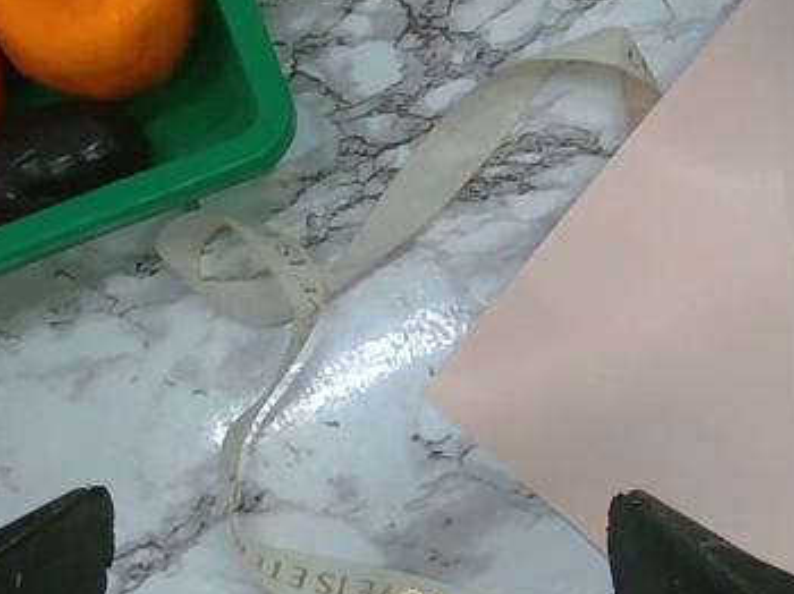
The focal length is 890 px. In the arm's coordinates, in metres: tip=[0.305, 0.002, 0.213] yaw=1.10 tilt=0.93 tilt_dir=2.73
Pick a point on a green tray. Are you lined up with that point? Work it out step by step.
Green tray: at (218, 121)
Where the gripper would land if lowered vertically: (415, 474)
Offset right in the image ≈ -0.076 m
Offset up in the image ≈ 0.138 m
Image right, in the arm's axes = (cos(yaw), sin(yaw)) = (cos(1.10), sin(1.10)) = (0.454, 0.891)
Image up, in the arm's axes = (-sin(yaw), cos(yaw)) = (-0.891, 0.454)
Move = offset right × image right + offset up × image up = -0.076 × (0.454, 0.891) + 0.138 × (-0.891, 0.454) = (-0.157, -0.005) m
New position = tip + move = (0.305, 0.002) + (-0.157, -0.005) = (0.148, -0.003) m
Distance to move = √((-0.157)² + (-0.005)²) = 0.157 m
Lined up (within 0.02 m)? 0.157 ≥ 0.02, so no
